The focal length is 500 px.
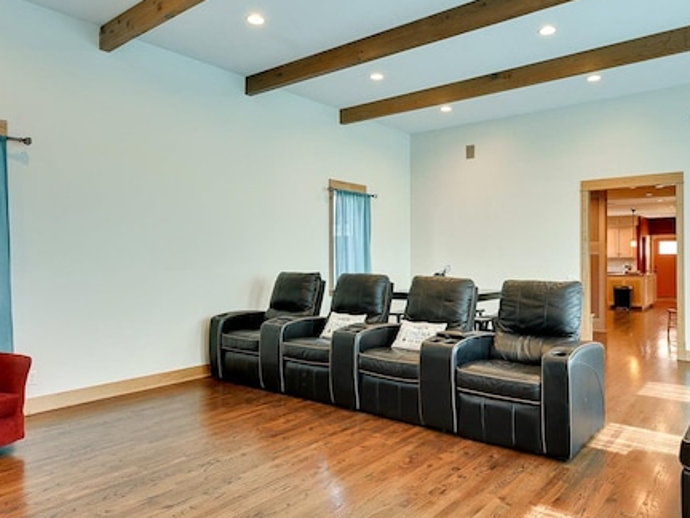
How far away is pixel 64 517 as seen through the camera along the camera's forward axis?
2.51m

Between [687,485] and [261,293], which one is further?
[261,293]

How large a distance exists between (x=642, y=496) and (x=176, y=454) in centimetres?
278

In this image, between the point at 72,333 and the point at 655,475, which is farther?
the point at 72,333

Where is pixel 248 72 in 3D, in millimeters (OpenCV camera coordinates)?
(-1070, -2103, 5842)

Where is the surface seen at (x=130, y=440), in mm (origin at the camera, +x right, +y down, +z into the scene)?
(-1491, 1277, 3577)

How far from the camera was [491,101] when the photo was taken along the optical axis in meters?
6.55

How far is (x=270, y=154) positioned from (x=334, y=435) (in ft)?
12.4

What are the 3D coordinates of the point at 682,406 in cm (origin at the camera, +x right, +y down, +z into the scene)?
(283, 124, 386)

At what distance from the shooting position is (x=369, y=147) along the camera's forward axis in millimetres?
7658

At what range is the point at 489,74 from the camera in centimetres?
572

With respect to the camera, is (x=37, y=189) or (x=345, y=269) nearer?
(x=37, y=189)

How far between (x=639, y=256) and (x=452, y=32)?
1261 cm

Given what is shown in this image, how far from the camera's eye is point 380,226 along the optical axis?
783 centimetres

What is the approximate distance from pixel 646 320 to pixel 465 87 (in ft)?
22.0

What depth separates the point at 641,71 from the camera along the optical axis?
5.35m

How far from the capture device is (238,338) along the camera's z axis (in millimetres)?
5091

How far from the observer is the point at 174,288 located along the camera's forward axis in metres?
5.28

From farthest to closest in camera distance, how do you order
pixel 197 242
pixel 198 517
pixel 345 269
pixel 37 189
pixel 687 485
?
pixel 345 269 > pixel 197 242 > pixel 37 189 > pixel 198 517 > pixel 687 485

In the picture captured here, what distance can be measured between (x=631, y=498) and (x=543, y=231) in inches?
194

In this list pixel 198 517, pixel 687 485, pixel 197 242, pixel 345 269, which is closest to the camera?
pixel 687 485

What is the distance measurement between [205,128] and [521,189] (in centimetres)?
438

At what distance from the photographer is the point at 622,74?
17.9 feet
